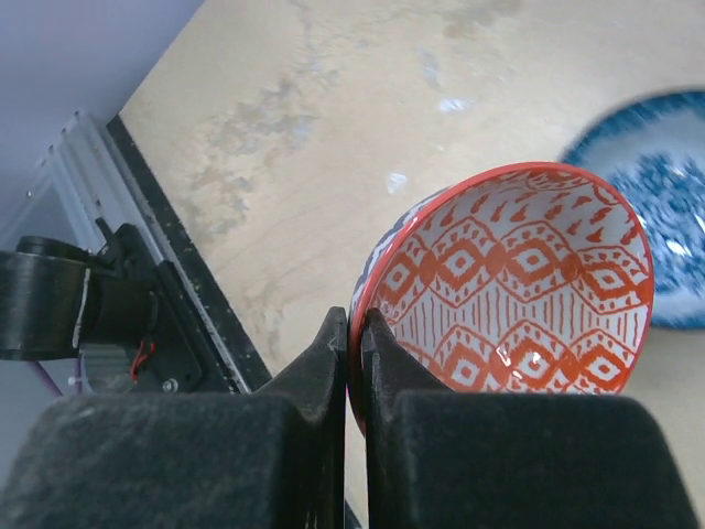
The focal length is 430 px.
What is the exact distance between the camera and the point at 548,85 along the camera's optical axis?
0.967 ft

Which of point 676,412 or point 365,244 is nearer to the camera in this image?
point 676,412

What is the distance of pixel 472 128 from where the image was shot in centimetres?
31.4

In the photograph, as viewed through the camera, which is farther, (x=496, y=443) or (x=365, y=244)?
(x=365, y=244)

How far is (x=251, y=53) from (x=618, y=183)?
1.167 ft

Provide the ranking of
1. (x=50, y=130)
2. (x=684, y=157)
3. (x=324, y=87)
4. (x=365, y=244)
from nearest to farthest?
(x=684, y=157) → (x=365, y=244) → (x=324, y=87) → (x=50, y=130)

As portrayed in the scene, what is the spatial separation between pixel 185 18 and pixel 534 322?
512 millimetres

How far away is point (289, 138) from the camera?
0.389 metres

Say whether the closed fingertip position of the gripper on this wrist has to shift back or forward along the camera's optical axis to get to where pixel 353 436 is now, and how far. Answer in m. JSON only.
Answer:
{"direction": "back", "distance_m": 0.036}

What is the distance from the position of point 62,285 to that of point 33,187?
13.64 inches

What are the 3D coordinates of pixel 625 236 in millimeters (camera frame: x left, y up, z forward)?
(-97, 12, 157)

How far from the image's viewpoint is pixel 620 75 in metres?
0.275

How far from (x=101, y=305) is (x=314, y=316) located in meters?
0.176

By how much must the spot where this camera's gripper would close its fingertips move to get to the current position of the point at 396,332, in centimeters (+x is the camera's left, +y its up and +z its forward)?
(-1.5, -0.8, 1.6)

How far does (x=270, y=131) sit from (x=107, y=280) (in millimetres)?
193

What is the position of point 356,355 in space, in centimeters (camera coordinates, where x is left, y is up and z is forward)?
(0.1, -2.0, 10.0)

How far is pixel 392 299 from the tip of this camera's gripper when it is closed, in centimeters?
1.9

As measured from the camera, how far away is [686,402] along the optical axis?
233 mm

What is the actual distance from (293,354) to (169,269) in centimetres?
16.6

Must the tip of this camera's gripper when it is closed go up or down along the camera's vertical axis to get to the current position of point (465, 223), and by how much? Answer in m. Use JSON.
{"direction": "up", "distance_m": 0.033}

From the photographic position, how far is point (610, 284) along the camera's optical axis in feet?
0.554

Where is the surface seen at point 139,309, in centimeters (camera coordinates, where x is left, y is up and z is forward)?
(19.8, -3.5, 38.6)

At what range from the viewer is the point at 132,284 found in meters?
0.390

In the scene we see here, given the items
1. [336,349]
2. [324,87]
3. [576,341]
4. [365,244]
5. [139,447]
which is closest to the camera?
[139,447]

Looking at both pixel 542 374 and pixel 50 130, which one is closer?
pixel 542 374

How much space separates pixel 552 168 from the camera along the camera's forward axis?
0.134 meters

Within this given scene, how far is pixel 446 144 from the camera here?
321 millimetres
